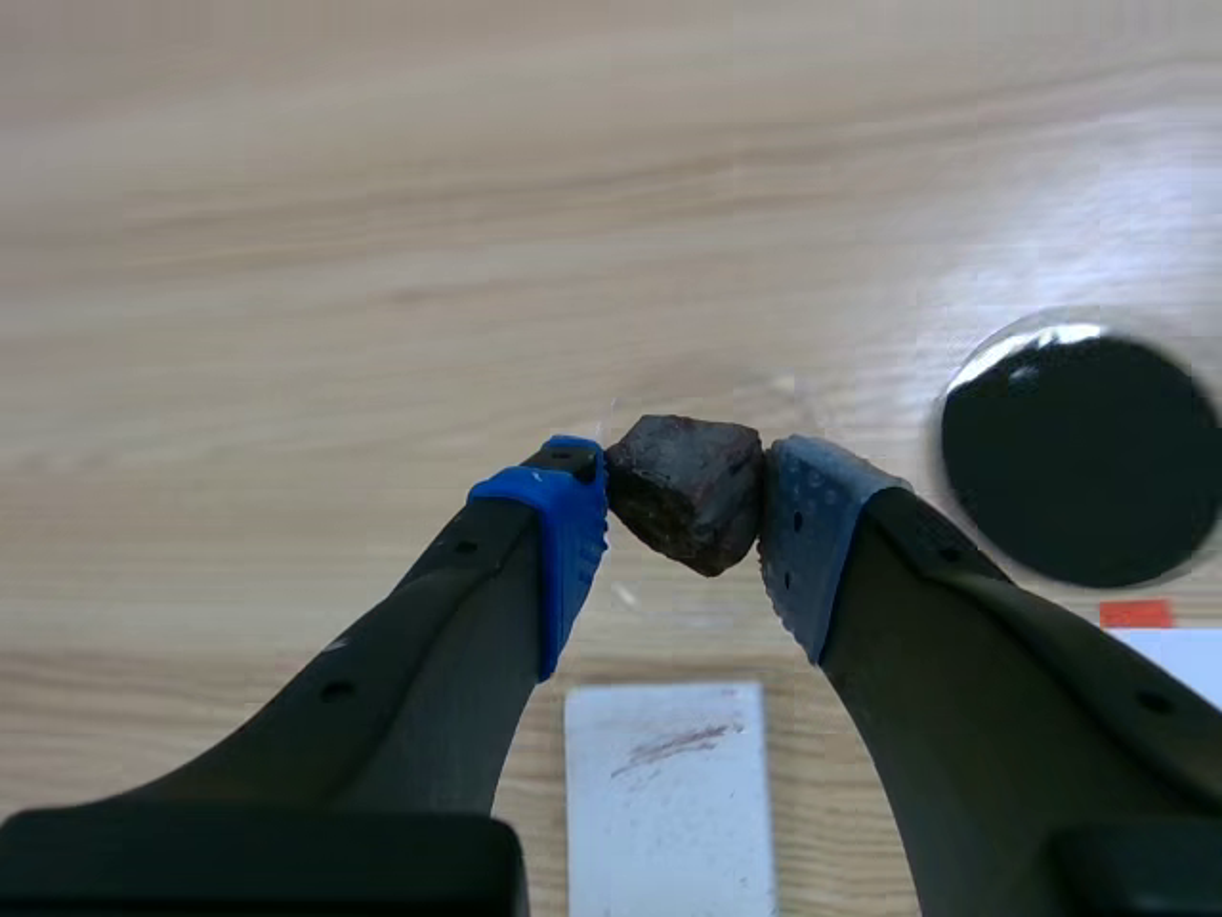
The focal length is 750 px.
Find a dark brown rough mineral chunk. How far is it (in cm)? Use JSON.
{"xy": [684, 478], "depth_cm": 13.1}
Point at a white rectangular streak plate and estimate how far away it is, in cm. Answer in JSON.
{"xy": [669, 759], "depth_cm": 22.7}
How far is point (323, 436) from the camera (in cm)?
29.1
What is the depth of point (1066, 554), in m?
0.226
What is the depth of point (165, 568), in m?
0.294
